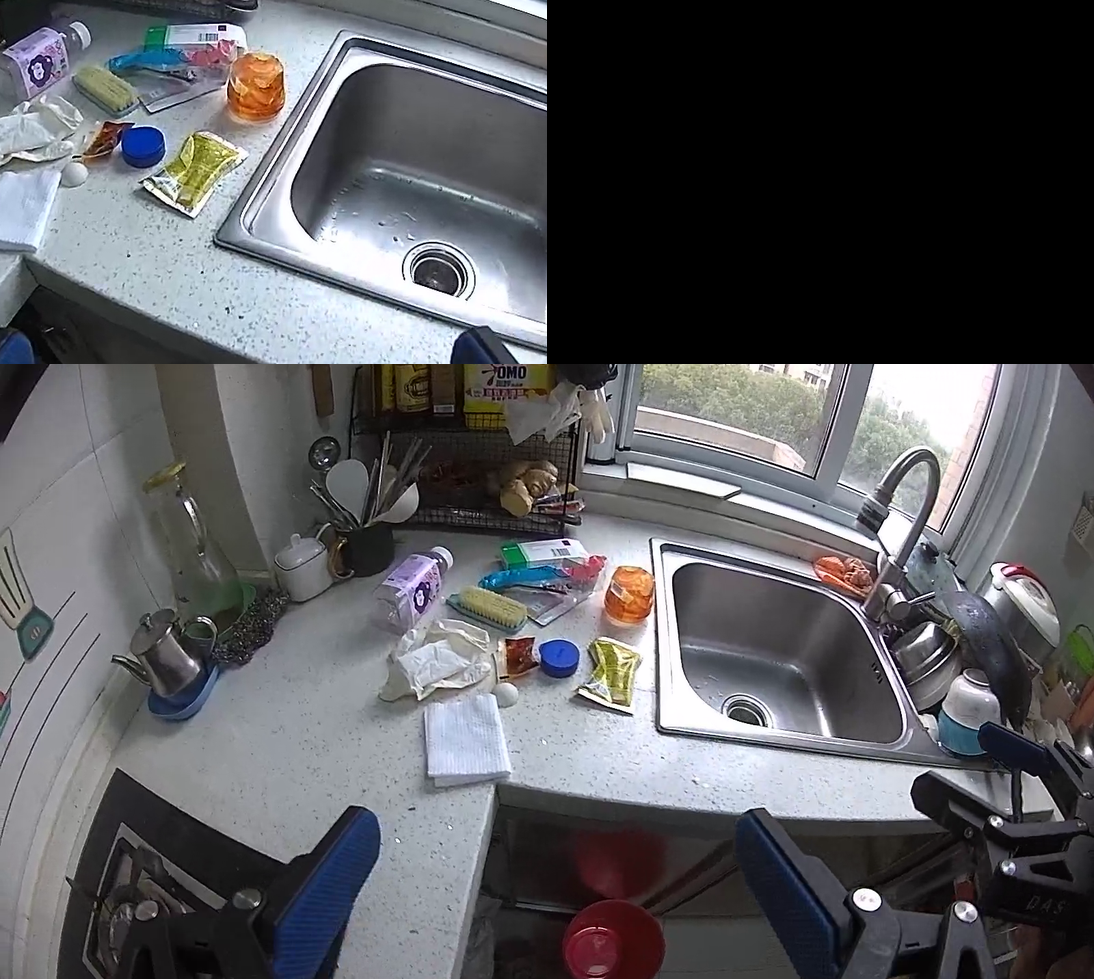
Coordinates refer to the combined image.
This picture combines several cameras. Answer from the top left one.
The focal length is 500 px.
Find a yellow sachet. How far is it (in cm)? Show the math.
Location: (194, 171)
Edges: (175, 154), (215, 188)
Span in pixels = √((215 − 175)² + (188 − 154)²) = 52 px
Real span ≈ 5.1 cm
Distance = focal length × real span ÷ span in pixels = 500 × 5.1 ÷ 52 = 49.0 cm
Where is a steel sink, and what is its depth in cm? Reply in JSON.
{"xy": [461, 186], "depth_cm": 70.8}
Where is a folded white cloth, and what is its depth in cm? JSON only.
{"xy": [16, 210], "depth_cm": 43.8}
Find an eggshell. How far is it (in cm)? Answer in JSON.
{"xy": [75, 174], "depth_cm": 46.8}
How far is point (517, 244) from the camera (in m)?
0.650
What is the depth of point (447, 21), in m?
0.661
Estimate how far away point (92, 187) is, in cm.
46.7
